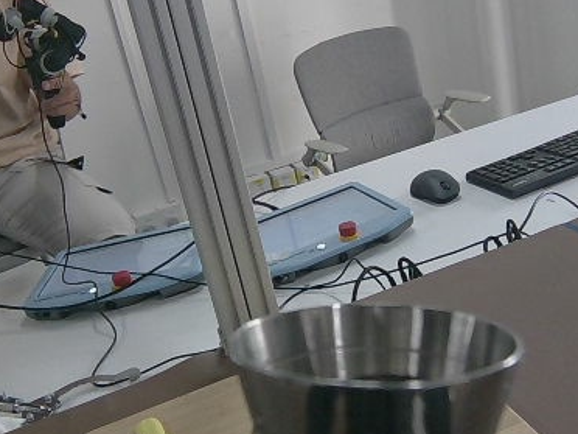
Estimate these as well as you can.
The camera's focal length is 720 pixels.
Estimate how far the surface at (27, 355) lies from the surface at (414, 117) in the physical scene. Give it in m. 1.61
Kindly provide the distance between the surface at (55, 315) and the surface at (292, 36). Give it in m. 1.77
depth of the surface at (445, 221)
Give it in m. 1.18
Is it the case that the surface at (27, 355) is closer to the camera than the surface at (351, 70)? Yes
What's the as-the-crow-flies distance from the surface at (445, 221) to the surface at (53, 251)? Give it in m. 0.85
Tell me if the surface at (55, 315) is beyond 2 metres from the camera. No
